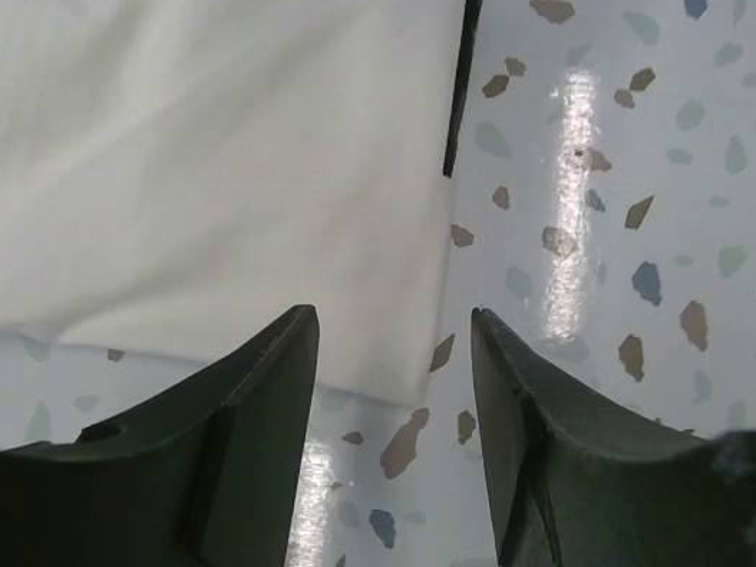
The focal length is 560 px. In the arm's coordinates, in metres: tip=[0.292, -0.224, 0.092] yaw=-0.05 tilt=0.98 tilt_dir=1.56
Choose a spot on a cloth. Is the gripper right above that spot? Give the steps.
Cloth: at (205, 65)
Where the gripper would land: (414, 315)
Offset right in the image ≈ -0.094 m
Offset up in the image ≈ 0.109 m
Image right, in the arm's axes = (cos(yaw), sin(yaw)) = (cos(-0.05), sin(-0.05)) = (0.999, -0.050)
Image up, in the arm's axes = (-sin(yaw), cos(yaw)) = (0.050, 0.999)
Move = offset right × image right + offset up × image up = -0.094 × (0.999, -0.050) + 0.109 × (0.050, 0.999) = (-0.088, 0.114) m
New position = tip + move = (0.292, -0.224) + (-0.088, 0.114) = (0.204, -0.110) m
Distance to move = √((-0.088)² + 0.114²) = 0.144 m
Lined up (within 0.02 m)? 0.144 ≥ 0.02, so no
